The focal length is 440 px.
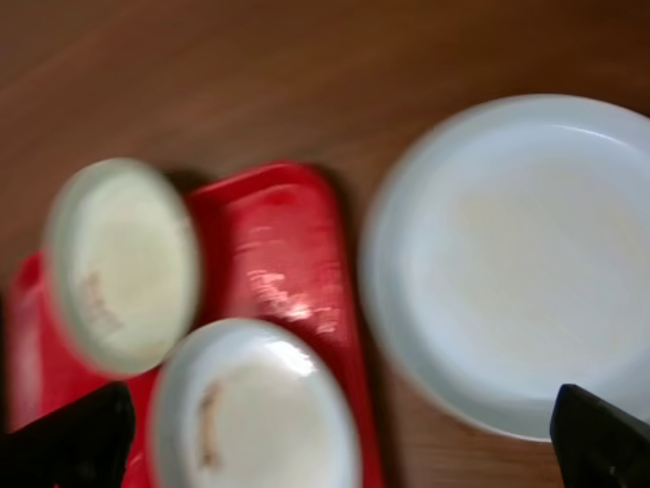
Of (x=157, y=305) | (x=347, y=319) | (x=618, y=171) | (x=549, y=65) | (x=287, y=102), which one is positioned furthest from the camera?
(x=157, y=305)

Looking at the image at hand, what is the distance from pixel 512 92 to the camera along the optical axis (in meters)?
0.252

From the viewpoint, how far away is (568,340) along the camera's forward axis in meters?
0.227

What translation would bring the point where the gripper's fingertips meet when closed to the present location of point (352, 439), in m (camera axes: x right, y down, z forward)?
(0.014, 0.089, 0.182)

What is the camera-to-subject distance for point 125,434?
0.307 ft

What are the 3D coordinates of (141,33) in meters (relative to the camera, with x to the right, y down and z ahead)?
(-0.171, -0.197, 0.414)

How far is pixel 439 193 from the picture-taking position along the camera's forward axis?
0.857 ft

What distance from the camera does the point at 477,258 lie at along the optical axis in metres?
0.251

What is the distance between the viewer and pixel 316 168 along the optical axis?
314 millimetres

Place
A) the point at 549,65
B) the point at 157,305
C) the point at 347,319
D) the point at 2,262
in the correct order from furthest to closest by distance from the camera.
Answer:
the point at 2,262
the point at 157,305
the point at 347,319
the point at 549,65

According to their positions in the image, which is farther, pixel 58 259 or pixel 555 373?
pixel 58 259

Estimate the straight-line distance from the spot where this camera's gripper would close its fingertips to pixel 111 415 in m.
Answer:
0.046

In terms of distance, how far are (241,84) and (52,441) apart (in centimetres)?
32.3

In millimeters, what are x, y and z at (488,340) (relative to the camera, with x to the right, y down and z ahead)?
(93, 55, 247)

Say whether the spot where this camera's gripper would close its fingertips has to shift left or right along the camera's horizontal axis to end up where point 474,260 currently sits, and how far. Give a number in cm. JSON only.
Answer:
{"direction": "right", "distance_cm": 8.3}

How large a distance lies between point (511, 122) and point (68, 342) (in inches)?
17.22

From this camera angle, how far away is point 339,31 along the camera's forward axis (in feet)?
1.021

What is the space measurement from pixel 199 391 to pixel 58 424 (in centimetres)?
29.4

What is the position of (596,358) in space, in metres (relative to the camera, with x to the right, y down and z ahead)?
(0.142, 0.060, 0.222)

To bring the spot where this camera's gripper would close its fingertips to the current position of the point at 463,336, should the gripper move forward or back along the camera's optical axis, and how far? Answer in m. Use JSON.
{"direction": "forward", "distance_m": 0.158}

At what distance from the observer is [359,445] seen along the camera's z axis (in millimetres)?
277

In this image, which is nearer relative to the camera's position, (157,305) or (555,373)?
(555,373)

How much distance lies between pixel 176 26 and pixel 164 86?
53 millimetres

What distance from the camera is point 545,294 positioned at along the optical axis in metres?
0.233

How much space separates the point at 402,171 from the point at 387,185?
14mm

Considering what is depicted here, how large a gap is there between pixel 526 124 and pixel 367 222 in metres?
0.112
